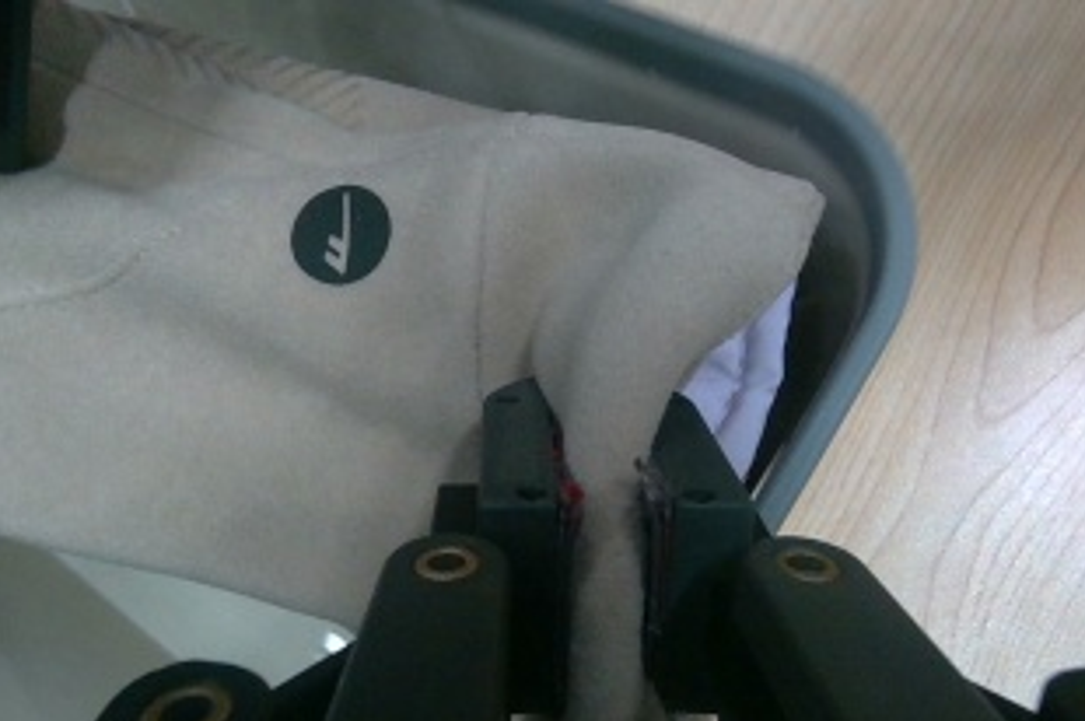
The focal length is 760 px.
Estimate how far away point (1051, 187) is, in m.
0.20
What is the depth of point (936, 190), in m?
0.21
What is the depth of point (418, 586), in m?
0.07
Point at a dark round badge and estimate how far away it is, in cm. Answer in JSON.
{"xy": [344, 222], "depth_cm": 12.7}
